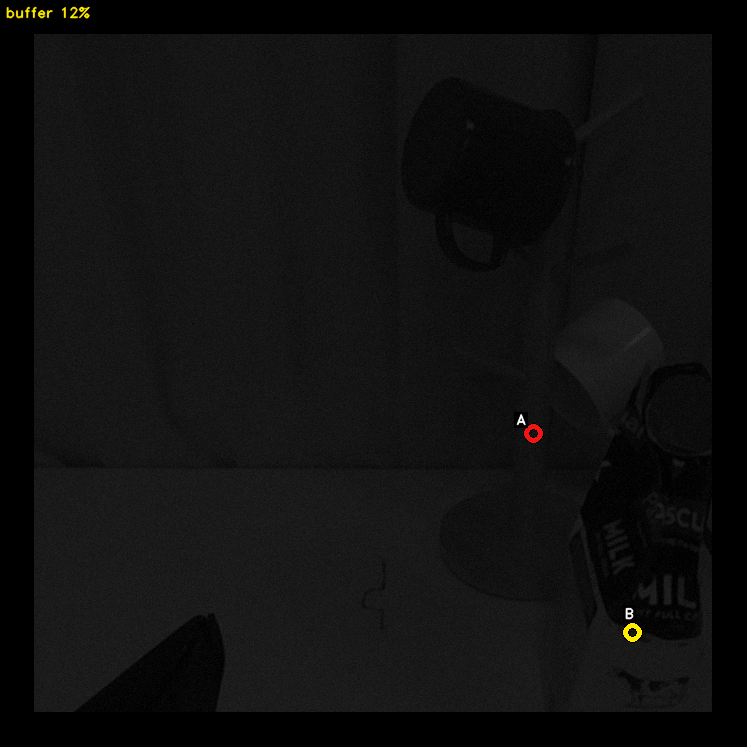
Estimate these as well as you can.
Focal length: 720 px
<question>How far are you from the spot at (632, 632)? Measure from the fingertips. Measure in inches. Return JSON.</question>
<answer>{"answer_in": 8.8}</answer>
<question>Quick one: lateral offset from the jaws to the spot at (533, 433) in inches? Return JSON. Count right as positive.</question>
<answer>{"right_in": 2.2}</answer>
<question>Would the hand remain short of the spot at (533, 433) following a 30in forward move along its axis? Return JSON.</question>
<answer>{"answer": false}</answer>
